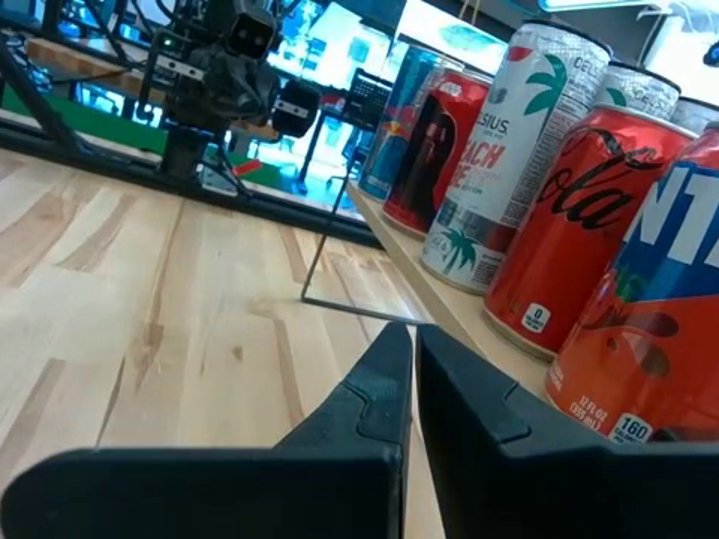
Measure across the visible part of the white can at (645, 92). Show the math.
Real size ~ 4.2 cm
Edge pixels: (603, 81), (675, 100)
Size in the image = sqrt((675 - 603)**2 + (100 - 81)**2) = 74 px
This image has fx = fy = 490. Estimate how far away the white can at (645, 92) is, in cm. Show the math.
Distance from the camera = focal length * real size / size in the image = 490 * 4.2 / 74 = 27.8 cm
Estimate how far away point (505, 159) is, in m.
0.275
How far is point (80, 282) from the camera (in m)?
0.402
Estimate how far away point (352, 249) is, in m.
0.740
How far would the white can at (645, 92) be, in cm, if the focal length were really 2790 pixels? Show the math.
Distance from the camera = focal length * real size / size in the image = 2790 * 4.2 / 74 = 158.4 cm
